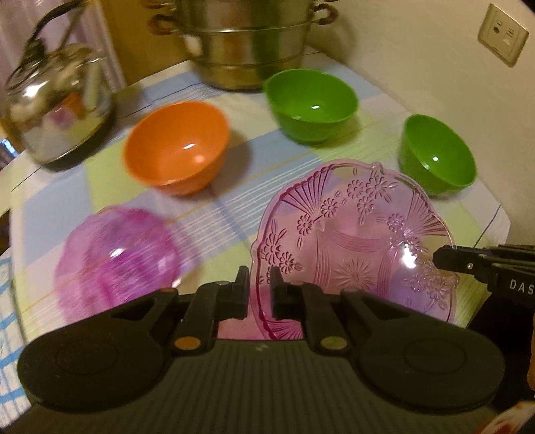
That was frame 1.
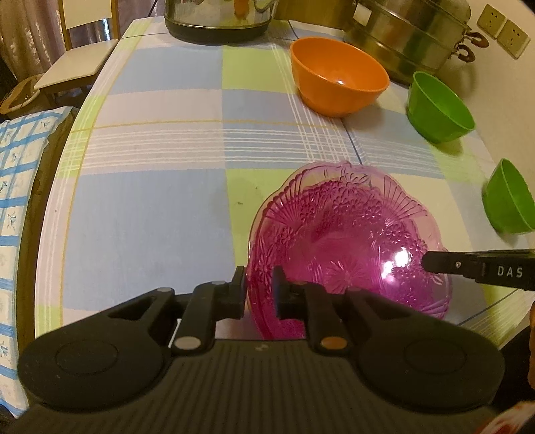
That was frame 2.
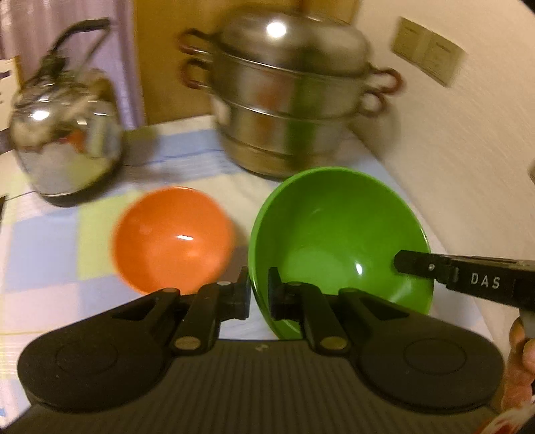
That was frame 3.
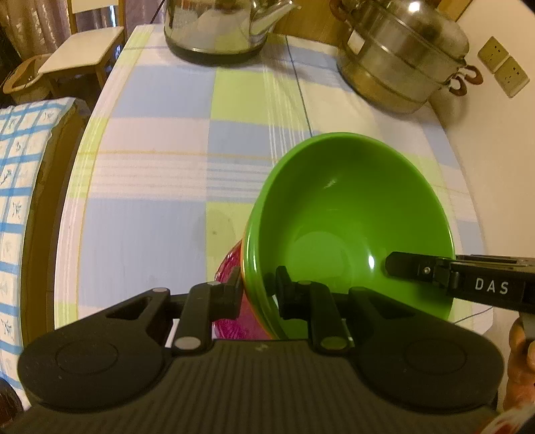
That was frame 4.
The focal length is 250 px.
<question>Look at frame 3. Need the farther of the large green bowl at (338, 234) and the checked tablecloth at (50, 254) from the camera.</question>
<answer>checked tablecloth</answer>
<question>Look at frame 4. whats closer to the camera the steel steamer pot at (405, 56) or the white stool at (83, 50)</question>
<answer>steel steamer pot</answer>
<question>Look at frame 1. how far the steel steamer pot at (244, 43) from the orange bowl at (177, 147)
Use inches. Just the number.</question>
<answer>8.3</answer>
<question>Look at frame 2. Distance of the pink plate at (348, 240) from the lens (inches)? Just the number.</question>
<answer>8.4</answer>
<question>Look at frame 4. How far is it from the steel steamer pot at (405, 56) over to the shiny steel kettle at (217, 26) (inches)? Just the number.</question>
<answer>13.9</answer>
